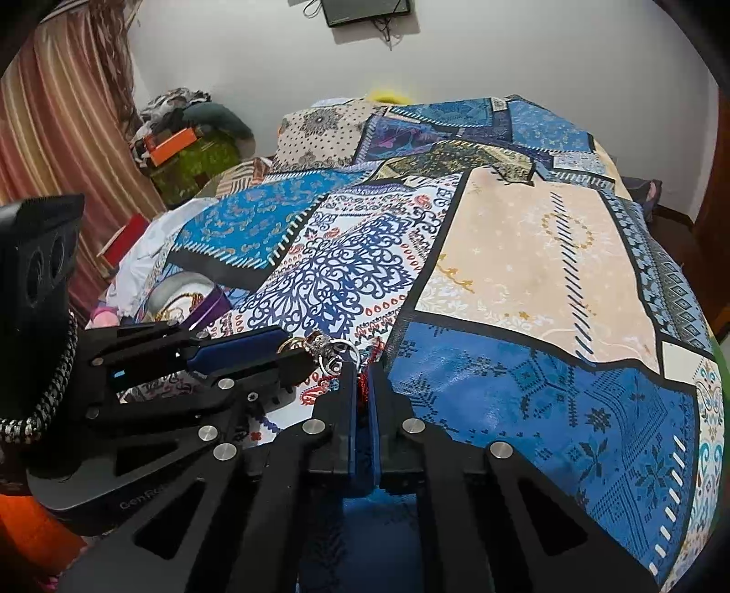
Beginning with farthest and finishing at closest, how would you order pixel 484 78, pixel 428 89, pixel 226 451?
pixel 428 89, pixel 484 78, pixel 226 451

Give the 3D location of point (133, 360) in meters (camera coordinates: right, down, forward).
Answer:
(-0.111, 0.029, 0.107)

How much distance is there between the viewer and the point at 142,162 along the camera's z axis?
3.986 feet

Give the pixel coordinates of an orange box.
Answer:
(170, 146)

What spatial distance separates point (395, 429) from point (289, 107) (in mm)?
1739

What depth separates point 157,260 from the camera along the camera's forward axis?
14.74 inches

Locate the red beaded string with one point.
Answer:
(363,381)

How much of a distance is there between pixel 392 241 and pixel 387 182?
155mm

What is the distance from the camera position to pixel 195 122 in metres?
1.173

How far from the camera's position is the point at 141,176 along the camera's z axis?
4.251 ft

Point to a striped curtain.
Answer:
(59, 136)

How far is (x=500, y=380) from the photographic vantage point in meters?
0.108

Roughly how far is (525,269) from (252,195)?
0.374 m

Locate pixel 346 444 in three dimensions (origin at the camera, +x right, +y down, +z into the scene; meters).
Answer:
(-0.003, 0.041, 0.073)

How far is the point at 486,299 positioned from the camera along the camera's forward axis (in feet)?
0.475

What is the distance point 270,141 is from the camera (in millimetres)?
1521

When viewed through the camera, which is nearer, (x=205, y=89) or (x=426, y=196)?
(x=426, y=196)

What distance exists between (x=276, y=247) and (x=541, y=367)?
10.45 inches

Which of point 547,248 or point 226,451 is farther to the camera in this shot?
point 547,248

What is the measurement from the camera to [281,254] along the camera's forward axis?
282 millimetres
